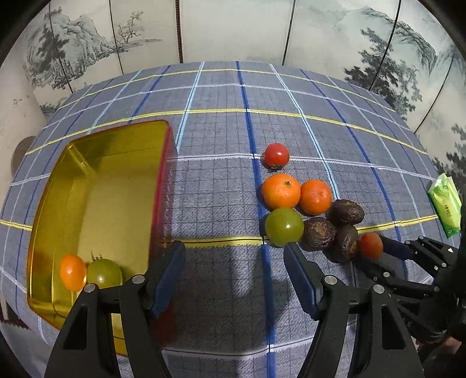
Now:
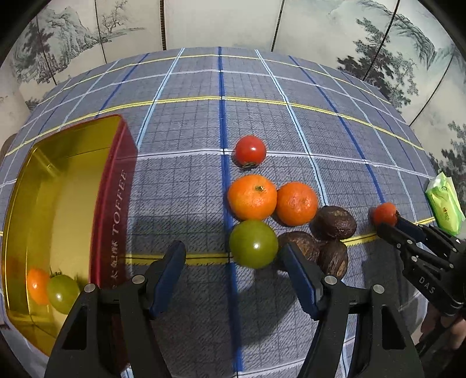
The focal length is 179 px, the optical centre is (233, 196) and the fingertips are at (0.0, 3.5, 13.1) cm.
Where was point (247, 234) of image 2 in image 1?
[280, 217]
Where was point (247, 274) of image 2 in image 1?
[278, 254]
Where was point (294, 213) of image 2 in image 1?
[314, 203]
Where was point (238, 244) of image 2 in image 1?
[273, 225]
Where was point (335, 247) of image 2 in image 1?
[348, 228]
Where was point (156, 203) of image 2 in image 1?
[199, 197]
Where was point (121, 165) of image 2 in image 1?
[169, 164]
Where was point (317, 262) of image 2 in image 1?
[334, 239]
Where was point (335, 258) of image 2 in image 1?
[348, 237]
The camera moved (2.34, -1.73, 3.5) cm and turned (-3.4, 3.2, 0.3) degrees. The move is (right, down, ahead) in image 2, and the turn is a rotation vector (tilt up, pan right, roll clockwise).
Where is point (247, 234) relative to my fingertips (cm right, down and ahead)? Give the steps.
Match in image 1: (280, 217)
Lens distortion: small
Without the rotation = (280, 217) rotated by (3.4, -3.2, -0.3) degrees = (269, 206)
Parallax in y = 206 - 234 = -28 px
Pixels from centre = 206 - 196 = 10 px
Depth = (focal length * move down - pixels from centre * move ahead) / parallax = (179 * (-1.73) - 10 * 3.5) / (-28) = (-309.67 - 35) / (-28) = -344.67 / (-28) = 12.3 cm
Right of the camera = (x - centre x) * depth / focal length = (247 - 233) * 12.3 / 179 = 1.0 cm
Down from the camera = (y - centre y) * depth / focal length = (234 - 196) * 12.3 / 179 = 2.6 cm
From the fingertips = (right, down, depth) - fingertips = (1.0, 2.6, 12.3) - (0.0, 3.5, 13.1) = (1.0, -0.9, -0.8) cm
Between the fingers? maybe
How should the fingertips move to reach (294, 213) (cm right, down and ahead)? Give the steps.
Match in image 1: (314, 203)
Lens distortion: small
Without the rotation = (314, 203) rotated by (3.4, -3.2, -0.3) degrees = (302, 192)
Parallax in y = 192 - 213 = -21 px
Pixels from centre = 192 - 196 = -4 px
Depth = (focal length * move down - pixels from centre * move ahead) / parallax = (179 * (-1.73) - (-4) * 3.5) / (-21) = (-309.67 - (-14)) / (-21) = -295.67 / (-21) = 14.1 cm
Right of the camera ~ 5.0 cm
Down from the camera ~ 1.3 cm
From the fingertips = (right, down, depth) - fingertips = (5.0, 1.3, 14.1) - (0.0, 3.5, 13.1) = (5.0, -2.2, 1.0) cm
Between the fingers? no
